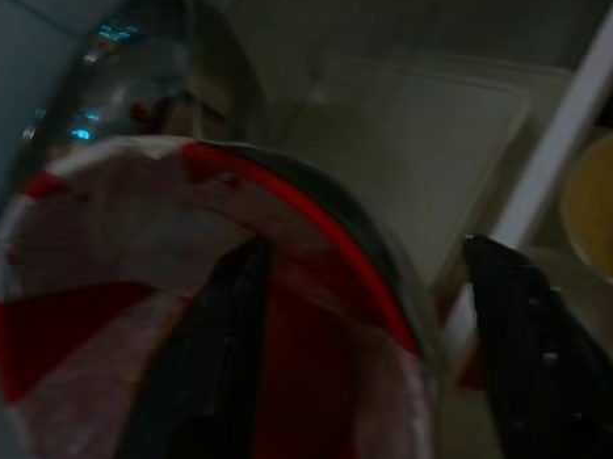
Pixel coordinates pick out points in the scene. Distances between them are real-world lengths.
The distance of the point at (348, 239) from the point at (521, 293) is about 34mm.
Relative to the camera, the point at (466, 201) sits at a depth of 317mm.
The depth of the point at (566, 371) is 71mm.
The range from the camera to the point at (521, 293) is 83mm.
Checking the point at (600, 359) against the point at (490, 110), the farther from the camera turns out to be the point at (490, 110).
